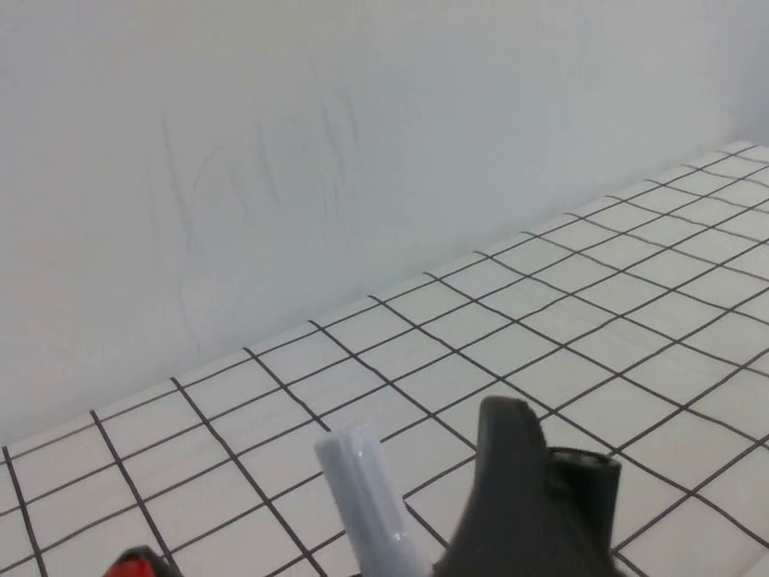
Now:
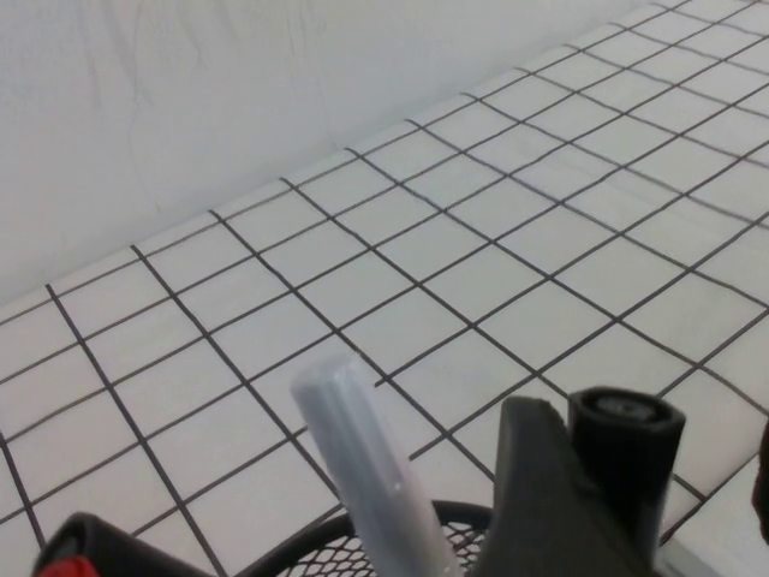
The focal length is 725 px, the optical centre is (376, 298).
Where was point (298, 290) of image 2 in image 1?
[321, 418]
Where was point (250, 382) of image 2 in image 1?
[271, 501]
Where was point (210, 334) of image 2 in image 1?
[237, 457]
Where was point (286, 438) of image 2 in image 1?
[303, 554]
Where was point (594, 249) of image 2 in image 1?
[594, 387]
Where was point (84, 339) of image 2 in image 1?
[121, 459]
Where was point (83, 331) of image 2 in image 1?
[121, 452]
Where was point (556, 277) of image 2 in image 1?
[560, 411]
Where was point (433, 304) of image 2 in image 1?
[444, 433]
